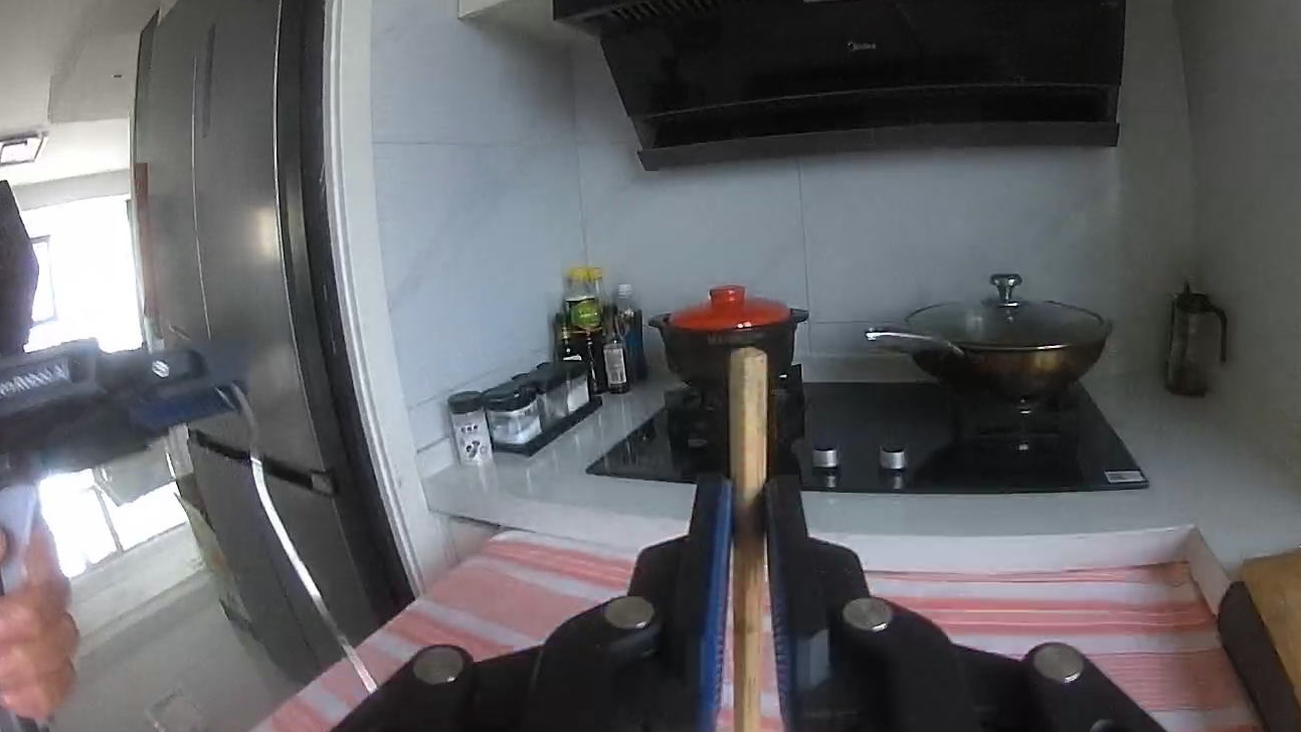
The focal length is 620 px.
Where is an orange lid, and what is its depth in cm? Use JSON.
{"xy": [730, 310], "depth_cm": 92.3}
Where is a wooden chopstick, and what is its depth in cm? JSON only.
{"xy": [746, 364], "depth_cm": 13.0}
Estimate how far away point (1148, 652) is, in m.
0.418
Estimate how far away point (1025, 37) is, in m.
0.819
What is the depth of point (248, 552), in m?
1.047
